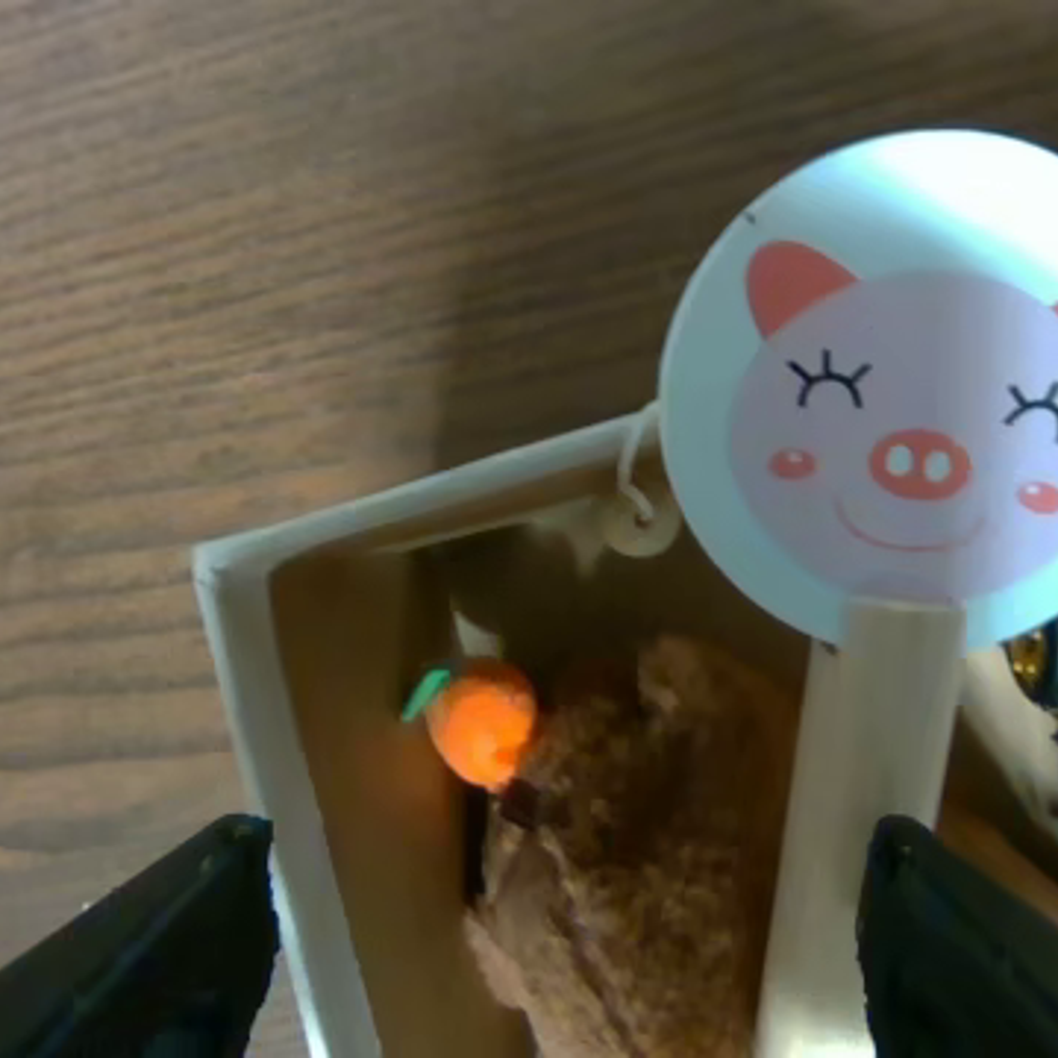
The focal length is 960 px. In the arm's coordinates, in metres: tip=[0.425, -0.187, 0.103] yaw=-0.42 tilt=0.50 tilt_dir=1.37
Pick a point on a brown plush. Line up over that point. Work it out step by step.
Brown plush: at (639, 821)
Going straight down, the gripper lands at: (584, 765)
Offset right in the image ≈ 0.008 m
Offset up in the image ≈ -0.006 m
Image right, in the arm's axes = (cos(yaw), sin(yaw)) = (cos(-0.42), sin(-0.42)) = (0.913, -0.408)
Image up, in the arm's axes = (-sin(yaw), cos(yaw)) = (0.408, 0.913)
Move = offset right × image right + offset up × image up = 0.008 × (0.913, -0.408) + (-0.006) × (0.408, 0.913) = (0.005, -0.009) m
Target = tip + move = (0.425, -0.187) + (0.005, -0.009) = (0.430, -0.196) m
Distance to move = √(0.005² + (-0.009)²) = 0.010 m
Lined up already (within 0.02 m)? 0.010 < 0.02, so yes
